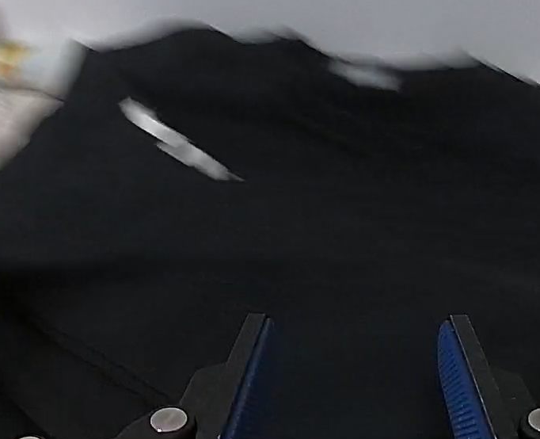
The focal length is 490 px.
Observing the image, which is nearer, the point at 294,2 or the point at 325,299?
the point at 325,299

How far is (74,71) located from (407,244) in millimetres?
324

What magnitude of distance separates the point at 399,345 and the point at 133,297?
140 millimetres

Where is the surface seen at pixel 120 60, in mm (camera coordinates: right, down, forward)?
(-134, -135, 400)

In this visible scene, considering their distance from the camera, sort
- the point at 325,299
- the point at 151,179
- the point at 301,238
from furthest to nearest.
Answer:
the point at 151,179
the point at 301,238
the point at 325,299

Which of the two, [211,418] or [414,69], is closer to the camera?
[211,418]

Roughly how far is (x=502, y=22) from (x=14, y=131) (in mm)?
438

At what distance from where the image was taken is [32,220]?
0.307 m

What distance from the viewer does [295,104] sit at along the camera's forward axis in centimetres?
35.4

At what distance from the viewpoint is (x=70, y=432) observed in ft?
0.645

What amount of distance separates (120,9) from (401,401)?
42.9cm

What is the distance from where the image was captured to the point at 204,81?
37.6cm

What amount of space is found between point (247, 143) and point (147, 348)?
0.172 metres

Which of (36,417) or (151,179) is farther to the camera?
(151,179)

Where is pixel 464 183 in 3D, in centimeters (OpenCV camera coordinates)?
(12.8, -2.4, 30.5)

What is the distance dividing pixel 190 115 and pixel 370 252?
7.32 inches

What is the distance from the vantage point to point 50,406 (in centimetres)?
20.7

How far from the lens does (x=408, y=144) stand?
0.328m

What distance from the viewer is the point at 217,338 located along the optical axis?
0.235 metres

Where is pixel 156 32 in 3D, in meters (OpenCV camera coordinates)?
(-0.105, -0.162, 0.406)

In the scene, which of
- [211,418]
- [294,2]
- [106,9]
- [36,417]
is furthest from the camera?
[106,9]

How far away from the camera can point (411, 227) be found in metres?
0.283

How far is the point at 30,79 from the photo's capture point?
461mm
